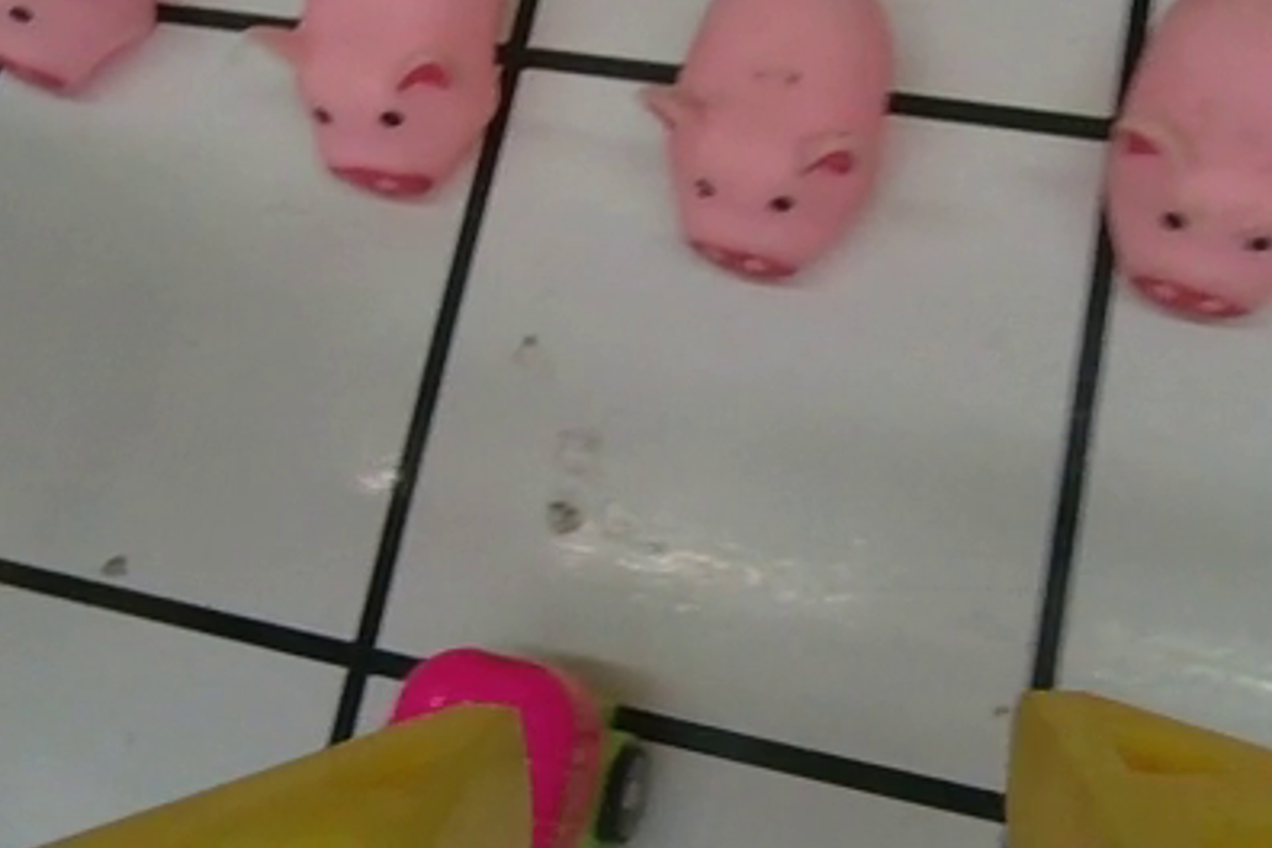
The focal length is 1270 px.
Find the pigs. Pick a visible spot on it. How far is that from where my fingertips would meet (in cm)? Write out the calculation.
Where the fingertips would meet: at (766, 770), depth ≈ 9.3 cm
Pigs: at (782, 97), depth ≈ 17.8 cm
Ahead = object depth − fingertip depth = 17.8 − 9.3 = 8.5 cm
Right of the fingertips ≈ 0.4 cm
Down from the fingertips ≈ -6.3 cm
Straight-line distance = √(ahead² + right² + down²) = √(8.5² + 0.4² + (-6.3)²) = 10.6 cm
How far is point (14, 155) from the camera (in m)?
0.226
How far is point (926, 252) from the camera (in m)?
0.195
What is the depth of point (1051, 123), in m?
0.197
